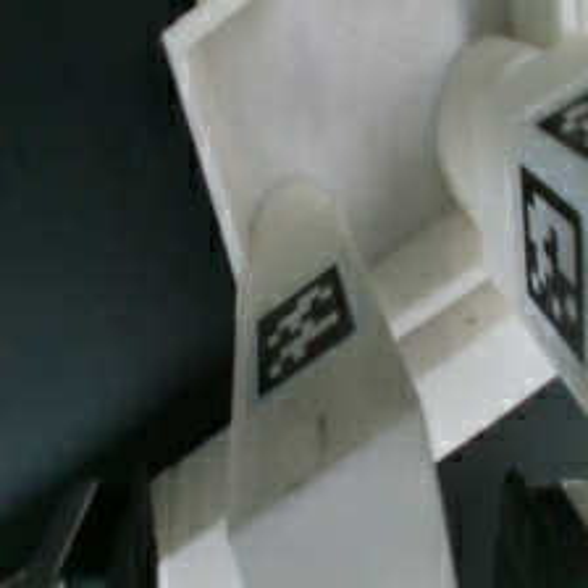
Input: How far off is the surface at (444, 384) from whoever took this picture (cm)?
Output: 13.4
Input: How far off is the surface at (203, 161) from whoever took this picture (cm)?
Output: 11.1
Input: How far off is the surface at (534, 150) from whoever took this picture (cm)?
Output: 9.3
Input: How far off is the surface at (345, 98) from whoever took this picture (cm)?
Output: 13.6
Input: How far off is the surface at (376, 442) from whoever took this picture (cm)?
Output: 6.2
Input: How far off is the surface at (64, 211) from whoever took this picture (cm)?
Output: 13.7
